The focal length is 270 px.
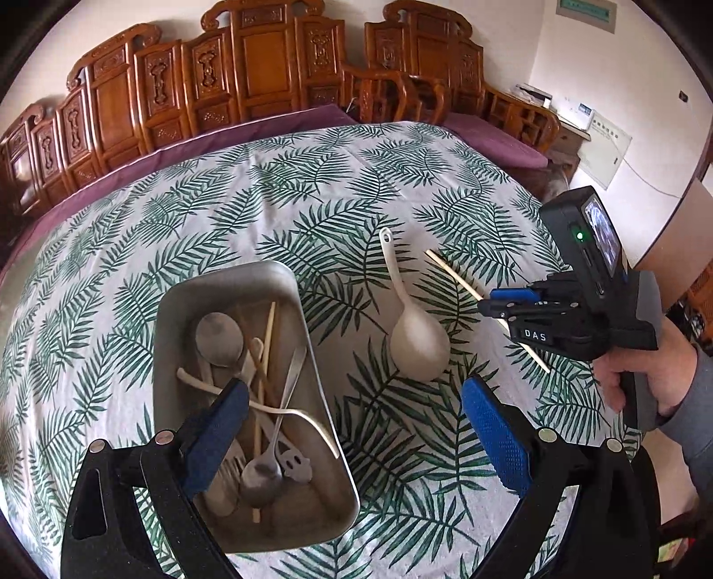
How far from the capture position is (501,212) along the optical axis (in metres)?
0.38

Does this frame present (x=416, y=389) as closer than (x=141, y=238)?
Yes

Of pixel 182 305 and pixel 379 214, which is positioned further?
pixel 379 214

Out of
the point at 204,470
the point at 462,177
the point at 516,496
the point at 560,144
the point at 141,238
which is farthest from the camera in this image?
the point at 560,144

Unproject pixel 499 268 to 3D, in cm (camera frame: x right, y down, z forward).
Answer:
(17.9, -4.4, 30.8)

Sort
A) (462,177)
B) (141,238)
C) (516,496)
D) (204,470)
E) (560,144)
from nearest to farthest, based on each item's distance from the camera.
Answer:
(204,470) → (516,496) → (141,238) → (462,177) → (560,144)

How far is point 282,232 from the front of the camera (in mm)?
318

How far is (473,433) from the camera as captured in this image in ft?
0.64

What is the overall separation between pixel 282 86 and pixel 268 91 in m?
0.06

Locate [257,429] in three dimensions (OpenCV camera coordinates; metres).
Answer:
(-0.076, 0.097, 0.185)

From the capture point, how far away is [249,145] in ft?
1.58

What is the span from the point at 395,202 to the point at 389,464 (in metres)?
0.32

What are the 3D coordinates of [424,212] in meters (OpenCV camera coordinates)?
(0.095, -0.127, 0.360)

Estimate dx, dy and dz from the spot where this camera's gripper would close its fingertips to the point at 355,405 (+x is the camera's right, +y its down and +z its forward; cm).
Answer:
(0.0, 4.6, 7.8)

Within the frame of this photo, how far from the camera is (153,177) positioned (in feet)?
1.37

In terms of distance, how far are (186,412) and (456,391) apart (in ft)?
0.75

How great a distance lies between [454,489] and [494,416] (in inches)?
5.36

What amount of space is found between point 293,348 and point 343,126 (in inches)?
21.10

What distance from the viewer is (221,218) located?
0.33 meters

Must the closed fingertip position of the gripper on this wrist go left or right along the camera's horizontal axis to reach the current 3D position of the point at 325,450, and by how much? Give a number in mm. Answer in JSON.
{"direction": "left", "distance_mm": 23}

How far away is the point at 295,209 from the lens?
346 millimetres

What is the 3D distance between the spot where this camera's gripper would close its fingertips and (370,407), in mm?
92

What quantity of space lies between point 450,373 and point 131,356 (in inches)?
12.53

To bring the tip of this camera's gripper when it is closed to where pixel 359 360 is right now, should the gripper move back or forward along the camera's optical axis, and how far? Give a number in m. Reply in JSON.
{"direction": "forward", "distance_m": 0.101}

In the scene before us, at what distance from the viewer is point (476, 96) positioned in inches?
43.22

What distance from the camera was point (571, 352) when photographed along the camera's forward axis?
144mm

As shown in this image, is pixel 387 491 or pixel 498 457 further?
pixel 387 491
